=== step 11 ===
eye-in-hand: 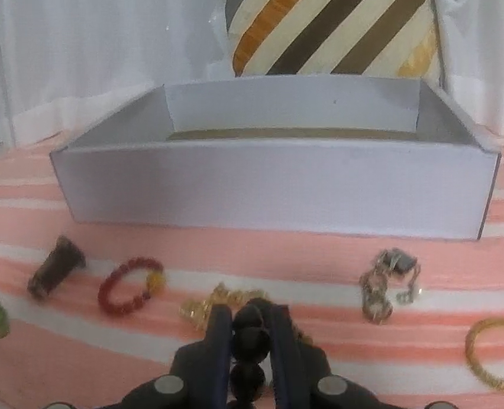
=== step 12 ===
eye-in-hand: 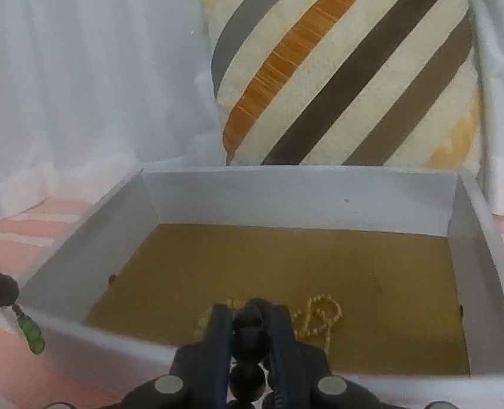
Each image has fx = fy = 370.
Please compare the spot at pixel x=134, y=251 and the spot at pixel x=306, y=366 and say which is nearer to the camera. The spot at pixel x=306, y=366.
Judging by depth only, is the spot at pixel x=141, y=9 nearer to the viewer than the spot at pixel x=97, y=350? No.
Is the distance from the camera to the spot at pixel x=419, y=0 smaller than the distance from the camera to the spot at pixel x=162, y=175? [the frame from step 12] Yes.
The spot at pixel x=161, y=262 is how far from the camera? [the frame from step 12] Approx. 19.4 inches.
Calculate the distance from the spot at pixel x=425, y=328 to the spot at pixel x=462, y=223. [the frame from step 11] Approx. 5.2 inches.
